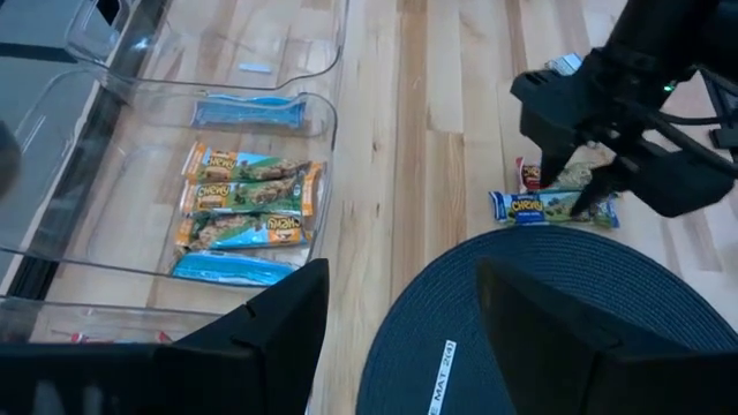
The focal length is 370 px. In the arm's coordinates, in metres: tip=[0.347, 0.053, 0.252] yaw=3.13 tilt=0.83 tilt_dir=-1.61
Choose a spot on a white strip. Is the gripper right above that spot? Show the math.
White strip: at (450, 349)
Going straight down, the gripper lands at: (375, 363)
Error right in the picture ≈ 0.069 m
Error up in the picture ≈ 0.012 m
Picture right, in the arm's axes = (cos(yaw), sin(yaw)) = (cos(3.13), sin(3.13)) = (-1.000, 0.012)
Picture up, in the arm's axes = (-sin(yaw), cos(yaw)) = (-0.012, -1.000)
Move = error right × picture right + error up × picture up = 0.069 × (-1.000, 0.012) + 0.012 × (-0.012, -1.000) = (-0.069, -0.011) m
New position = tip + move = (0.347, 0.053) + (-0.069, -0.011) = (0.278, 0.042) m
Length of the move = √((-0.069)² + (-0.011)²) = 0.070 m
Lined up (within 0.02 m)? 0.070 ≥ 0.02, so no
